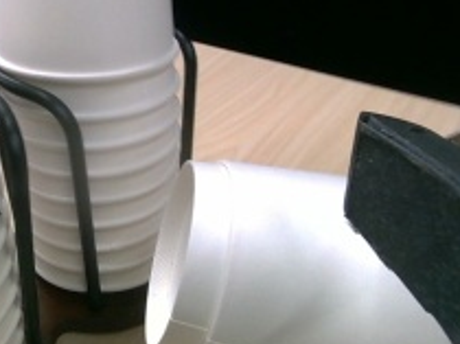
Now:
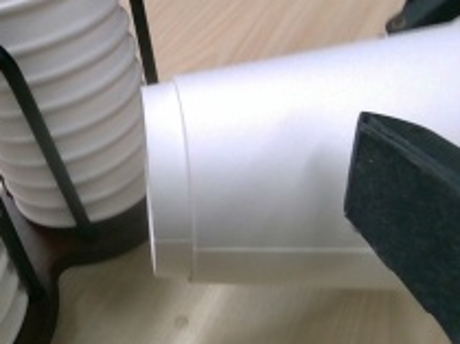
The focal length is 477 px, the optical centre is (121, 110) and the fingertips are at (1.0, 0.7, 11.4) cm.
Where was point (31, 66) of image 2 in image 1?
[90, 134]
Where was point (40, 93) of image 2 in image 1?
[91, 160]
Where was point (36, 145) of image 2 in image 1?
[74, 207]
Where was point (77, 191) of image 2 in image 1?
[97, 259]
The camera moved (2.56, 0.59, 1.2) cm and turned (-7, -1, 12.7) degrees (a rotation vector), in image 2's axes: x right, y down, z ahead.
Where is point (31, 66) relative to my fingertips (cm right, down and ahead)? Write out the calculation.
In image 1: (90, 134)
Lens distortion: small
With the camera's turn undone = (90, 134) rotated by (7, 1, -12.7) degrees = (98, 81)
Parallax in x = 98 - 31 = 67 px
Pixels from centre = 98 - 121 = -23 px
Depth = (focal length × move right - pixels from centre × move ahead) / parallax = (477 × 2.56 - (-23) × 1.2) / 67 = (1221.12 - (-27.6)) / 67 = 1248.72 / 67 = 18.6 cm
Right of the camera = (x - centre x) × depth / focal length = (31 - 121) × 18.6 / 477 = -3.5 cm
Down from the camera = (y - centre y) × depth / focal length = (66 - 110) × 18.6 / 477 = -1.7 cm
Offset = (right, down, depth) - fingertips = (-3.5, -1.7, 18.6) - (1.0, 0.7, 11.4) = (-4.5, -2.4, 7.2) cm
Would the fingertips close on that exact spot? no
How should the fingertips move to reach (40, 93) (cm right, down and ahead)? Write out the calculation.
In image 1: (91, 160)
Lens distortion: small
With the camera's turn undone = (91, 160) rotated by (7, 1, -12.7) degrees = (105, 106)
Parallax in x = 105 - 40 = 65 px
Pixels from centre = 105 - 121 = -16 px
Depth = (focal length × move right - pixels from centre × move ahead) / parallax = (477 × 2.56 - (-16) × 1.2) / 65 = (1221.12 - (-19.2)) / 65 = 1240.32 / 65 = 19.1 cm
Right of the camera = (x - centre x) × depth / focal length = (40 - 121) × 19.1 / 477 = -3.2 cm
Down from the camera = (y - centre y) × depth / focal length = (93 - 110) × 19.1 / 477 = -0.7 cm
Offset = (right, down, depth) - fingertips = (-3.2, -0.7, 19.1) - (1.0, 0.7, 11.4) = (-4.2, -1.4, 7.7) cm
Would the fingertips close on that exact spot? no
